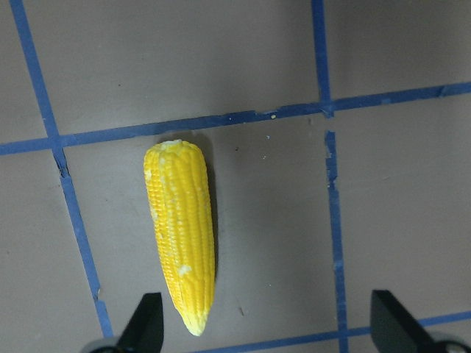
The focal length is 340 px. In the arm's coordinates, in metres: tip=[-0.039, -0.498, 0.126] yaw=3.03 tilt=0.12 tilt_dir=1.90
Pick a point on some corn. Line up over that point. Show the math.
Corn: at (175, 176)
Going straight down, the gripper lands at: (242, 202)
Offset right in the picture ≈ -0.053 m
Offset up in the picture ≈ 0.037 m
Picture right, in the arm's axes = (cos(yaw), sin(yaw)) = (cos(3.03), sin(3.03)) = (-0.994, 0.111)
Picture up, in the arm's axes = (-sin(yaw), cos(yaw)) = (-0.111, -0.994)
Move = offset right · picture right + offset up · picture up = -0.053 · (-0.994, 0.111) + 0.037 · (-0.111, -0.994) = (0.049, -0.043) m
Target = tip + move = (-0.039, -0.498) + (0.049, -0.043) = (0.010, -0.541) m
Length of the move = √(0.049² + (-0.043)²) = 0.065 m
Already lined up (within 0.02 m)? 0.065 ≥ 0.02, so no
